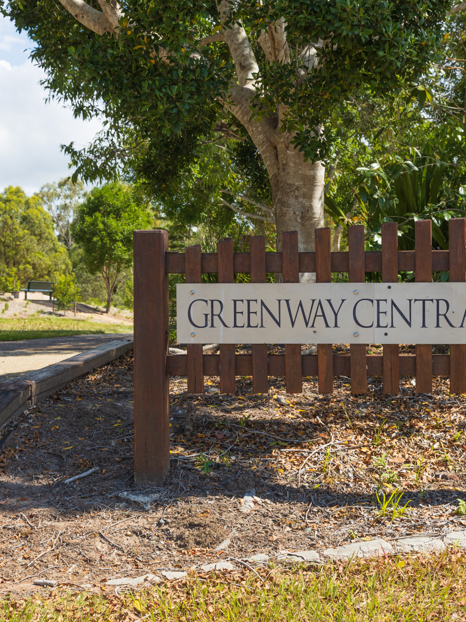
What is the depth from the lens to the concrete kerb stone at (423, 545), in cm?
263.4
